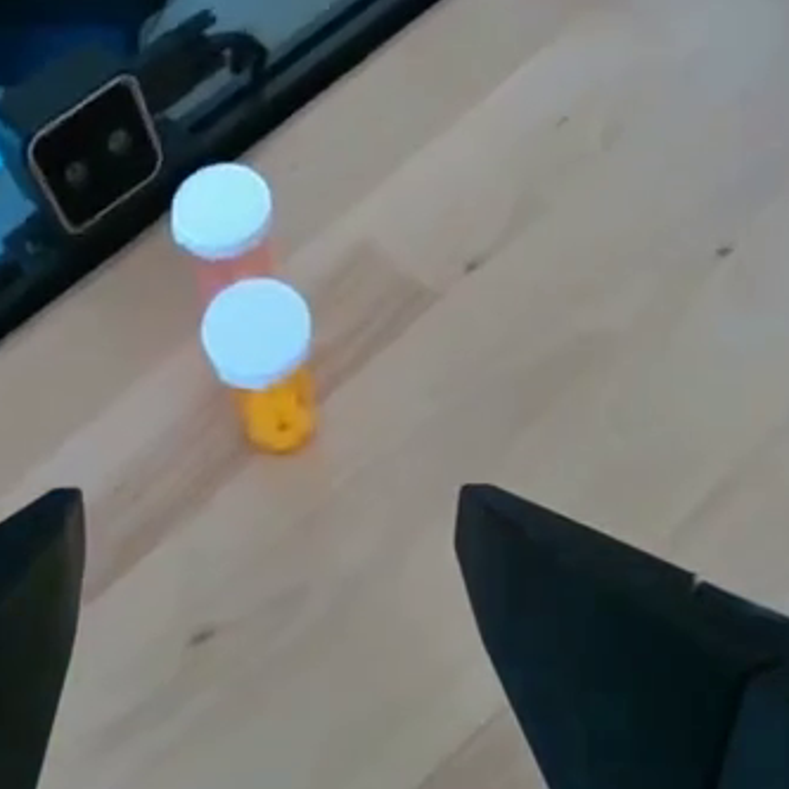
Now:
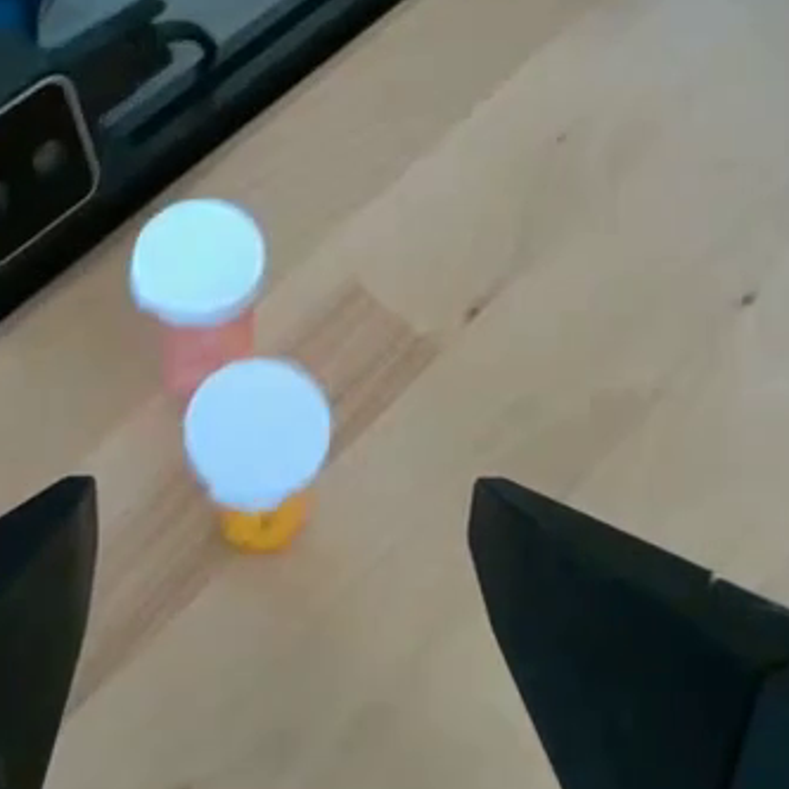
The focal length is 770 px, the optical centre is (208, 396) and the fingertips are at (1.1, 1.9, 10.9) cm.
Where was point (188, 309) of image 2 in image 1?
[216, 244]
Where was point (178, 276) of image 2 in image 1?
[208, 219]
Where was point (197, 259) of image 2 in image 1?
[223, 205]
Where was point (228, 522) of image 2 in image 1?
[251, 424]
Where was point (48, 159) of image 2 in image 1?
[119, 144]
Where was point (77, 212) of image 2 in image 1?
[143, 188]
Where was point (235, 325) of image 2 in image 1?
[251, 260]
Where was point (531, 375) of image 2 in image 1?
[518, 318]
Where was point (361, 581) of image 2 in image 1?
[359, 479]
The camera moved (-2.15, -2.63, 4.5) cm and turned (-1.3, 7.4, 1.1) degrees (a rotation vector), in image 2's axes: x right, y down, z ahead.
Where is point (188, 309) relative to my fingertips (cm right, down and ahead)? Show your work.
In image 1: (216, 244)
Lens distortion: small
Corrected for the turn = (216, 244) rotated by (1.3, -7.4, -1.1) degrees = (113, 225)
Shift in y = 225 - 309 = -84 px
Pixels from centre = 225 - 396 = -171 px
Depth = (focal length · move down - pixels from centre · move ahead) / shift = (770 · (-2.63) - (-171) · 4.5) / (-84) = (-2025.1 - (-769.5)) / (-84) = -1255.6 / (-84) = 14.9 cm
Right of the camera = (x - centre x) · depth / focal length = (188 - 208) · 14.9 / 770 = -0.4 cm
Down from the camera = (y - centre y) · depth / focal length = (309 - 396) · 14.9 / 770 = -1.7 cm
From the fingertips = (right, down, depth) - fingertips = (-0.4, -1.7, 14.9) - (1.1, 1.9, 10.9) = (-1.5, -3.6, 4.0) cm
Would closing now pinch that exact spot? no
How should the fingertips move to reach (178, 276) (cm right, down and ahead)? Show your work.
In image 1: (208, 219)
Lens distortion: small
Corrected for the turn = (208, 219) rotated by (1.3, -7.4, -1.1) degrees = (104, 200)
Shift in y = 200 - 276 = -76 px
Pixels from centre = 200 - 396 = -196 px
Depth = (focal length · move down - pixels from centre · move ahead) / shift = (770 · (-2.63) - (-196) · 4.5) / (-76) = (-2025.1 - (-882)) / (-76) = -1143.1 / (-76) = 15.0 cm
Right of the camera = (x - centre x) · depth / focal length = (178 - 208) · 15.0 / 770 = -0.6 cm
Down from the camera = (y - centre y) · depth / focal length = (276 - 396) · 15.0 / 770 = -2.3 cm
From the fingertips = (right, down, depth) - fingertips = (-0.6, -2.3, 15.0) - (1.1, 1.9, 10.9) = (-1.7, -4.2, 4.1) cm
Would closing now pinch that exact spot? no
